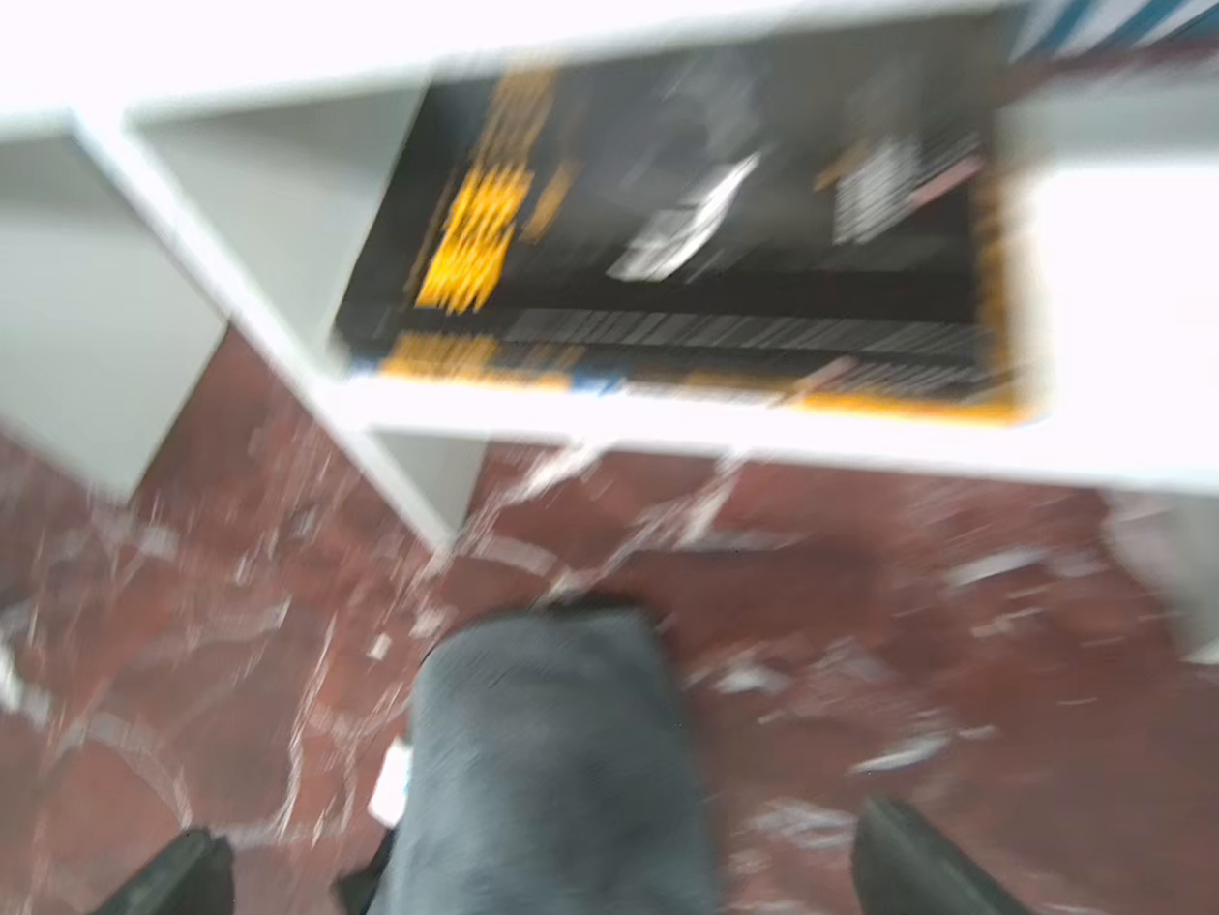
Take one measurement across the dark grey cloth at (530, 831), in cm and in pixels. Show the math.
Real span ≈ 11.5 cm
Opposite edges: (397, 831), (708, 831)
Apparent span = 708 − 397 = 311 px
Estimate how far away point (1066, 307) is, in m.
0.186
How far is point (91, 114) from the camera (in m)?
0.158
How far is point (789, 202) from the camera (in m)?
0.207
